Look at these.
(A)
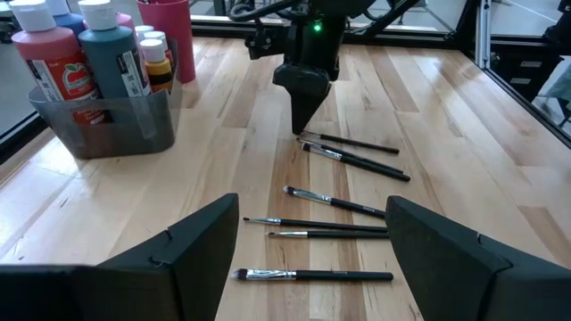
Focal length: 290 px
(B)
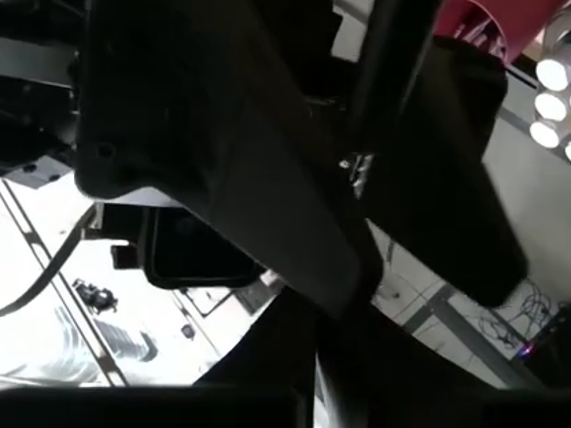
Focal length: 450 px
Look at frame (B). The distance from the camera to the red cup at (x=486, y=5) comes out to 31cm.
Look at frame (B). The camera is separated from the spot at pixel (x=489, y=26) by 37cm.
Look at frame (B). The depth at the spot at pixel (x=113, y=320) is 378cm.
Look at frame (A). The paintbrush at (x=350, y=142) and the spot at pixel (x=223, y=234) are 32cm apart.
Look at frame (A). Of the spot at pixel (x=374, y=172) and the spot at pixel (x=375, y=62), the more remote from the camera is the spot at pixel (x=375, y=62).
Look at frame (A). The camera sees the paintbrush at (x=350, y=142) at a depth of 39cm.
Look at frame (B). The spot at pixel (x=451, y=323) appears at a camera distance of 290cm.
